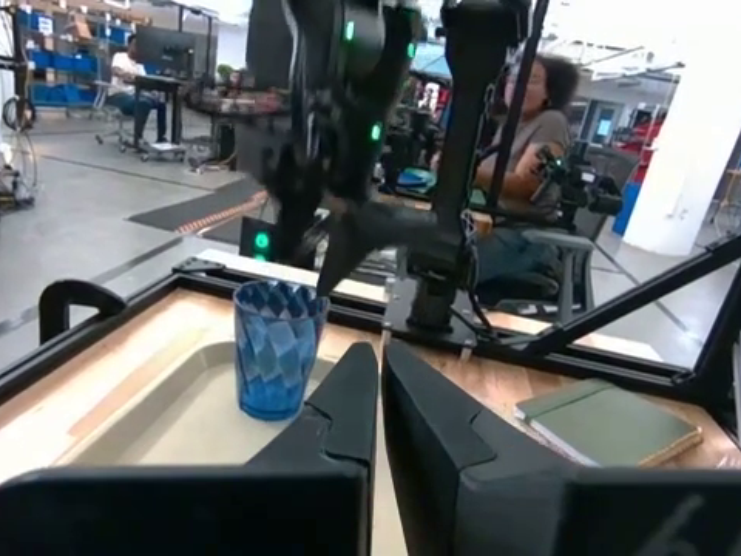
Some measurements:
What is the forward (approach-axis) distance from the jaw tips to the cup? 28.4 centimeters
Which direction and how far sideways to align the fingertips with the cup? 7.7 centimeters left
